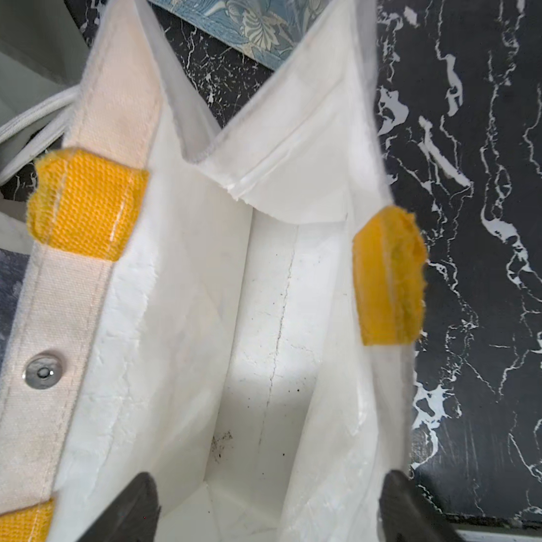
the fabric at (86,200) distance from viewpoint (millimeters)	132
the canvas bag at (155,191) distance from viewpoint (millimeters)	150
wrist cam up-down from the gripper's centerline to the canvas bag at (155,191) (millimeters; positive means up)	62
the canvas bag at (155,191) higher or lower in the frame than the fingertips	higher
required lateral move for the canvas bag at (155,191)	left
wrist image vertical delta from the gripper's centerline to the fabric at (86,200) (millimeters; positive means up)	62
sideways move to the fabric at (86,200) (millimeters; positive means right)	-75
